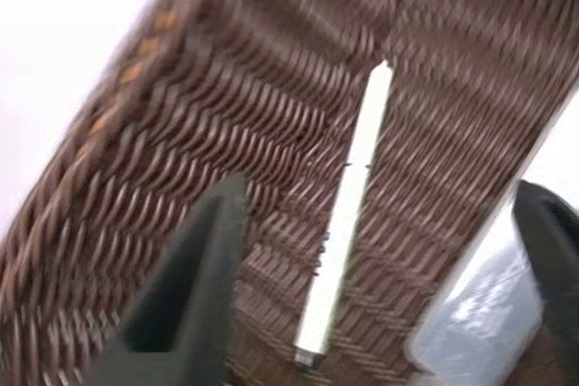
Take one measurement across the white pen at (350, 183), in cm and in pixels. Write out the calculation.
Real span ~ 14.8 cm
Opposite edges: (305, 368), (380, 63)
Apparent span = sqrt((380 - 305)**2 + (368 - 63)**2) = 314 px
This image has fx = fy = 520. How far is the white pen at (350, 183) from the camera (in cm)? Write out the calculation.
Depth = focal length * real span / apparent span = 520 * 14.8 / 314 = 24.5 cm
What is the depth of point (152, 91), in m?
0.17
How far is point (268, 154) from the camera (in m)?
0.23
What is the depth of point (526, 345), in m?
0.19
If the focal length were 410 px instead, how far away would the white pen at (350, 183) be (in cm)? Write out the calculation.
Depth = focal length * real span / apparent span = 410 * 14.8 / 314 = 19.3 cm
